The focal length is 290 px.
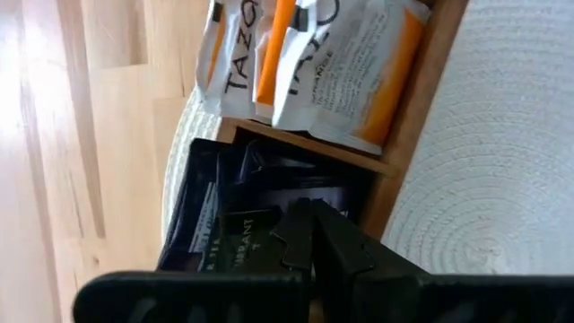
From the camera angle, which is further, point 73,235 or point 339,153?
point 73,235

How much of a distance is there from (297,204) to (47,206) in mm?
218

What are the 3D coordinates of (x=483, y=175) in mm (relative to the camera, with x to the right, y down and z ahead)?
(107, 6, 159)

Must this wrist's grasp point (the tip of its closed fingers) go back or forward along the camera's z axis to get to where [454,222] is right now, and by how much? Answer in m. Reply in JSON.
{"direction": "forward", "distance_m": 0.054}

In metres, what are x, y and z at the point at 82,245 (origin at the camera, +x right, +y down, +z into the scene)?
(-0.153, 0.059, 0.211)

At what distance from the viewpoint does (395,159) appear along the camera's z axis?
4.49 inches

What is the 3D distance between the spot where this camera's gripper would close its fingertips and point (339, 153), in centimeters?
2.5

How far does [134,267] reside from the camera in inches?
8.04

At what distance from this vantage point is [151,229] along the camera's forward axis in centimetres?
20.0

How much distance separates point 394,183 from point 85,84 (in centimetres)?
21.5

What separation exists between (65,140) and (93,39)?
0.244ft

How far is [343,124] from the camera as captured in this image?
106 millimetres

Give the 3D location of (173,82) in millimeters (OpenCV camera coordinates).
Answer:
(-76, -54, 190)

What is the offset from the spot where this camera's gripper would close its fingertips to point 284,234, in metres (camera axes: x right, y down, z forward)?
(-0.011, -0.001, -0.036)

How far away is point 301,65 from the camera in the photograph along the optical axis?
3.50 inches

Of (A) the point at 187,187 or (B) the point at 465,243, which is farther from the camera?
(B) the point at 465,243

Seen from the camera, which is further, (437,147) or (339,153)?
(437,147)

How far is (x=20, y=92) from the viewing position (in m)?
0.213

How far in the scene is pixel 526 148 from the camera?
15.4 cm

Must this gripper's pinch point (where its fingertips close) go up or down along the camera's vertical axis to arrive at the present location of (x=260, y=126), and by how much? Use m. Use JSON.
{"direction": "up", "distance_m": 0.033}

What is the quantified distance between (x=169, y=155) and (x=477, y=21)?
19.8 cm

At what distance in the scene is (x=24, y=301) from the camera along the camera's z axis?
8.81 inches

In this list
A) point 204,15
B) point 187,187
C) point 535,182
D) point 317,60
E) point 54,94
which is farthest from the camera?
point 54,94

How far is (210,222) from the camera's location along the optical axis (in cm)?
11.4

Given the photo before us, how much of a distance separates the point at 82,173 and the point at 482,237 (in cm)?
26.3

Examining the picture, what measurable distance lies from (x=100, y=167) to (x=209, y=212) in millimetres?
138

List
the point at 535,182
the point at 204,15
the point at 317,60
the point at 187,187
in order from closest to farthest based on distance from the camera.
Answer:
the point at 317,60 → the point at 187,187 → the point at 535,182 → the point at 204,15
